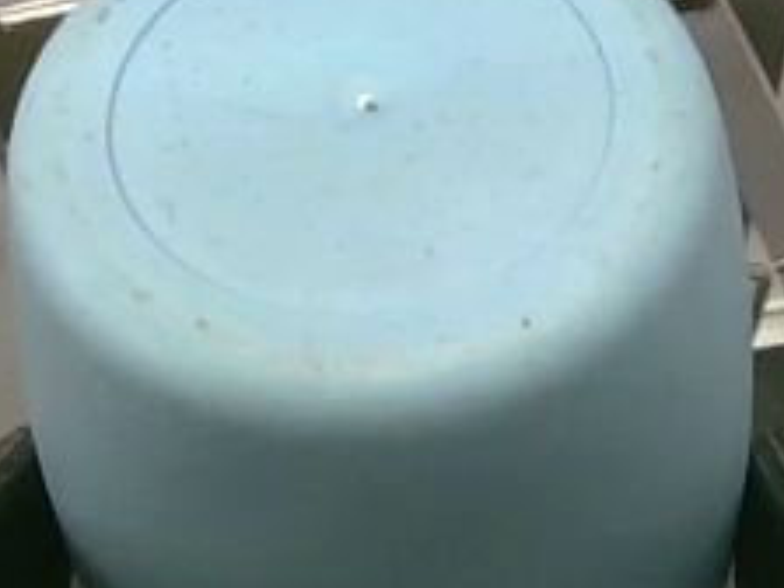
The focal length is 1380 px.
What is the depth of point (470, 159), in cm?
10.4
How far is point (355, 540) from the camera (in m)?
0.10
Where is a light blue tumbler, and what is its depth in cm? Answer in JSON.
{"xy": [376, 232], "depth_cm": 10.1}
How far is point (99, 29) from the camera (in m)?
0.11
